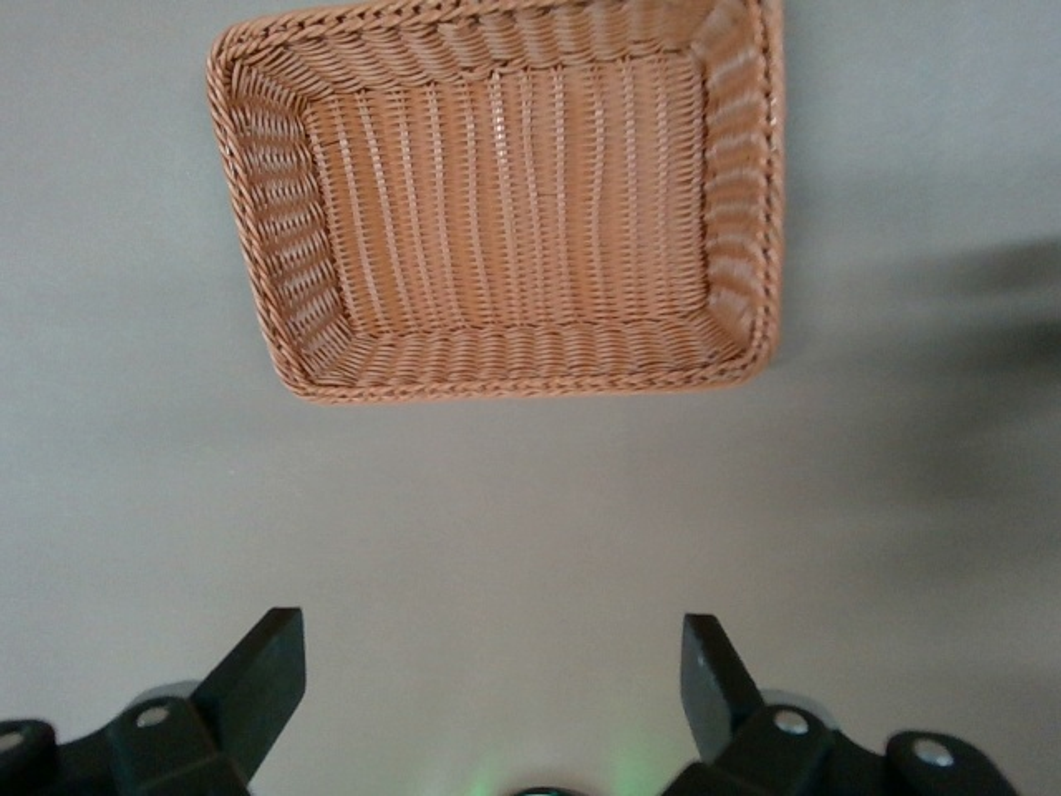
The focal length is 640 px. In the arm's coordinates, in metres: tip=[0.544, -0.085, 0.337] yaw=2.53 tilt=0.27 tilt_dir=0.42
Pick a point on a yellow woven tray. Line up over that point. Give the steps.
Yellow woven tray: at (499, 198)
Spot straight below the gripper: (580, 360)
Offset right in the image: about -0.060 m
Offset up in the image: about 0.110 m
Image right, in the arm's axes = (cos(yaw), sin(yaw)) = (cos(2.53), sin(2.53)) = (-0.819, 0.574)
Image up, in the arm's axes = (-sin(yaw), cos(yaw)) = (-0.574, -0.819)
Move = offset right * image right + offset up * image up = -0.060 * (-0.819, 0.574) + 0.110 * (-0.574, -0.819) = (-0.014, -0.125) m
New position = tip + move = (0.544, -0.085) + (-0.014, -0.125) = (0.530, -0.210) m
Distance to move = sqrt((-0.014)^2 + (-0.125)^2) = 0.126 m
Lined up already (within 0.02 m)? 0.126 >= 0.02, so no
